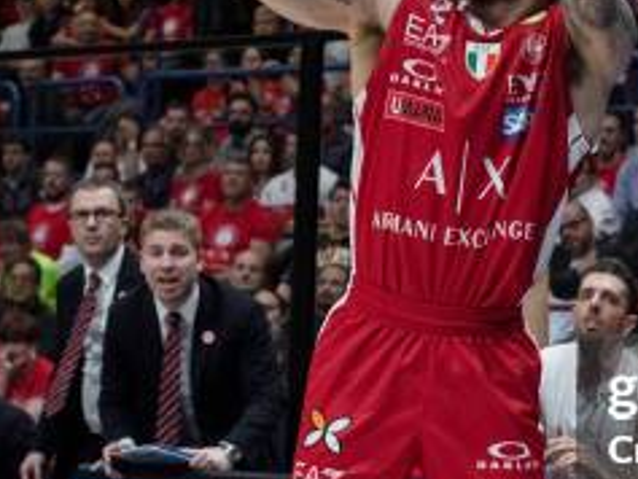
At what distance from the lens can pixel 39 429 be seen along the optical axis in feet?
58.7

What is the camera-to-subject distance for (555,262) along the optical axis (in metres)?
19.2

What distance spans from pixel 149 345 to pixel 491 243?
7.07 metres

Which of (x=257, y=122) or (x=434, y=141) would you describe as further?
(x=257, y=122)

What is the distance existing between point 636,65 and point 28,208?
4905 millimetres

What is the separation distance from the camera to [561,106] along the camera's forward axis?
1003 cm

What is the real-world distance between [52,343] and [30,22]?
1322 centimetres

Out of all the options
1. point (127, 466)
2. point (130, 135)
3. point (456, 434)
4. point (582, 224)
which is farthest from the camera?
point (130, 135)

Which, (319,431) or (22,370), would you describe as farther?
(22,370)

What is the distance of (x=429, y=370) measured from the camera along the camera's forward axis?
9717 mm

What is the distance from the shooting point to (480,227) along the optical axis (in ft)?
32.3

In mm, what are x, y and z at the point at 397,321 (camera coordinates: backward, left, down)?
(-9851, -154, 161)

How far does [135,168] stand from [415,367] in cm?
1326

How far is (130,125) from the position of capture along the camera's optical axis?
22804 millimetres

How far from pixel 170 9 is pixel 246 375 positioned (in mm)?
15825

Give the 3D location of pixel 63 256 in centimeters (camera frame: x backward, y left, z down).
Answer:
(-2445, 125, 9)

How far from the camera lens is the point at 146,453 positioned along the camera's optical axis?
1531 cm

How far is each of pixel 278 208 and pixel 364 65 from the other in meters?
10.8

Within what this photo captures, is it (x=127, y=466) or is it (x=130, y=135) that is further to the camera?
(x=130, y=135)

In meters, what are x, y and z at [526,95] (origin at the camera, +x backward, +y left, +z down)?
(-9.97, -0.41, -0.29)

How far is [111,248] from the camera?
18365 mm

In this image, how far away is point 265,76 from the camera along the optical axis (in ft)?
66.2

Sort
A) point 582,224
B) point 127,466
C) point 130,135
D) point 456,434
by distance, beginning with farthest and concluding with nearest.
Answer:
point 130,135, point 582,224, point 127,466, point 456,434
